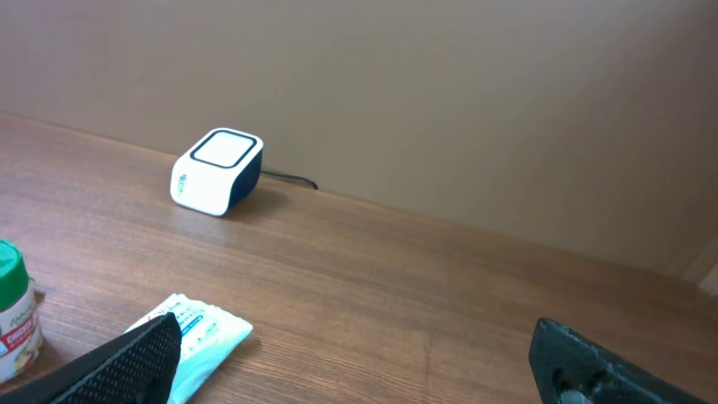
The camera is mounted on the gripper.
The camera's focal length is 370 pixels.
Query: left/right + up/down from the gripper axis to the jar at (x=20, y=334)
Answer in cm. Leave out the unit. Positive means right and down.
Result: -22.3, 11.0
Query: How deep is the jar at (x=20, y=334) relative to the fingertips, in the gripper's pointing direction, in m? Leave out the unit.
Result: 0.108
